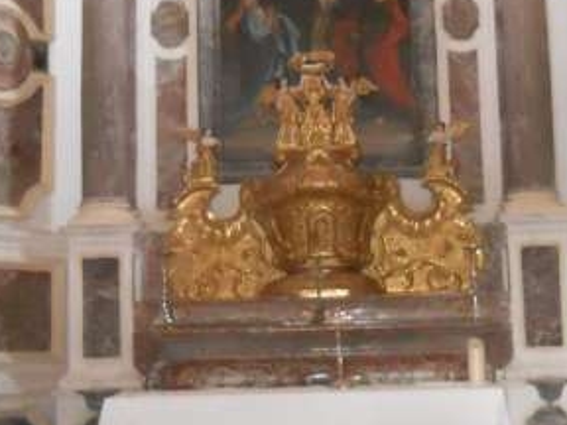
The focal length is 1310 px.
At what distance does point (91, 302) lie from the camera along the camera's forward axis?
10.4 metres

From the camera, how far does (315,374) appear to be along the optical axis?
31.4 feet

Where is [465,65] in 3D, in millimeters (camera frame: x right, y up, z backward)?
(1575, 1269, -11271)

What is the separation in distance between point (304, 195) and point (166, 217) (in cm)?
143

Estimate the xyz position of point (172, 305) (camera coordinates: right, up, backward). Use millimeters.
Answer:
(-835, -701, -9847)

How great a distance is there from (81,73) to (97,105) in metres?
0.40

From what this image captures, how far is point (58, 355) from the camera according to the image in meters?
10.7

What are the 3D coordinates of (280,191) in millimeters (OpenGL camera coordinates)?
(-23, 162, -10211)

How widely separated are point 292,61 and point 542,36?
2.17 metres

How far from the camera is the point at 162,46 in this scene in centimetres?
1135

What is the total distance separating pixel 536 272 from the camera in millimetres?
10488

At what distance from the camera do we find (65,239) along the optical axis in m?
10.8

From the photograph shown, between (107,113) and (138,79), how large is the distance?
66cm

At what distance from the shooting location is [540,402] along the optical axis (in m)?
10.3

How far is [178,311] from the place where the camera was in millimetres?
9784

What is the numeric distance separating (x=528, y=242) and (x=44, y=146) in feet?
13.4

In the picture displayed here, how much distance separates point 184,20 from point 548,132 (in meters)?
3.27

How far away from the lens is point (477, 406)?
5948 mm
